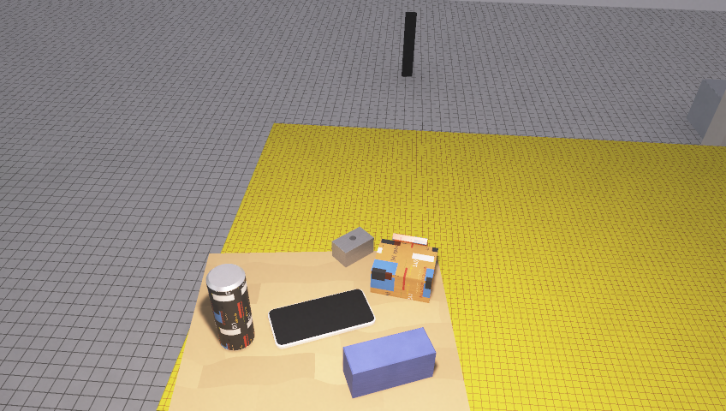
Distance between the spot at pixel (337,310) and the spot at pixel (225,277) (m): 0.202 meters
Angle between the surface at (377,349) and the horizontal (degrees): 0 degrees
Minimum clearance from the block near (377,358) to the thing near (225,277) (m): 0.145 meters
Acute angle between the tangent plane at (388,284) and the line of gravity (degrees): 0 degrees
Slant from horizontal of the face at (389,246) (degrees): 0 degrees
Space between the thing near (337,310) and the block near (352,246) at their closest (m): 0.059 meters
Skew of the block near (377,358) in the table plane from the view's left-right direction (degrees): 18 degrees
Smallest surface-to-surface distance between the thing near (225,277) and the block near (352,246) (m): 0.196 meters
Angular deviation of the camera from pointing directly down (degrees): 52 degrees
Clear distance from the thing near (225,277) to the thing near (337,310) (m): 0.025 meters
